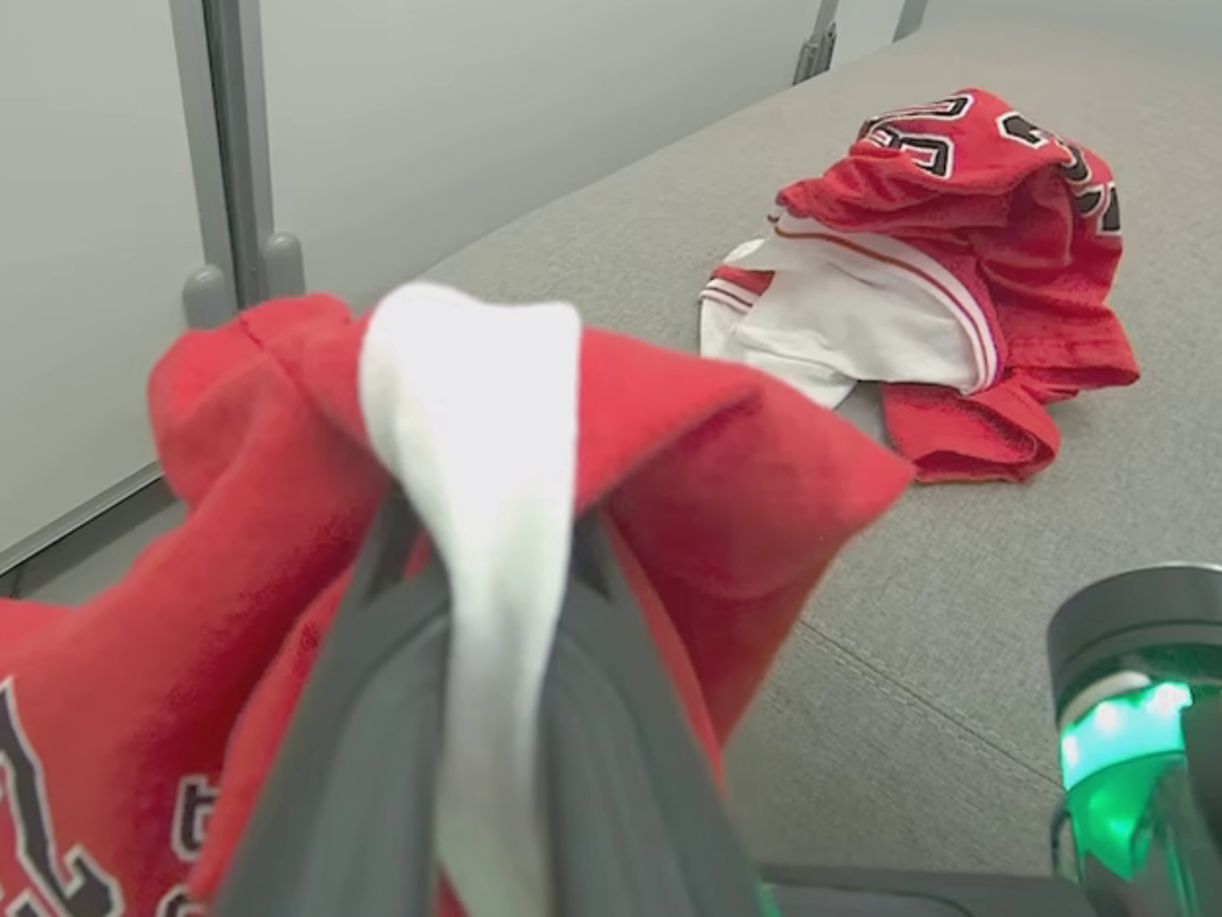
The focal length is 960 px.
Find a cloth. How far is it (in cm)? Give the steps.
Position in the image: (925, 281)
Opposite edges: (787, 188), (1120, 383)
Size in the image = √((1120 - 787)² + (383 - 188)²) = 386 px
Real size ≈ 17.9 cm
Depth = focal length × real size / size in the image = 960 × 17.9 / 386 = 44.5 cm
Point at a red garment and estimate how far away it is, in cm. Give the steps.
Position in the image: (958, 183)
Opposite edges: (908, 110), (1047, 403)
Size in the image = √((1047 - 908)² + (403 - 110)²) = 324 px
Real size ≈ 15.2 cm
Depth = focal length × real size / size in the image = 960 × 15.2 / 324 = 45.0 cm
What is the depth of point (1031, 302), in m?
0.46
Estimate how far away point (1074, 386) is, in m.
0.45
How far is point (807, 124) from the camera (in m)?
0.78
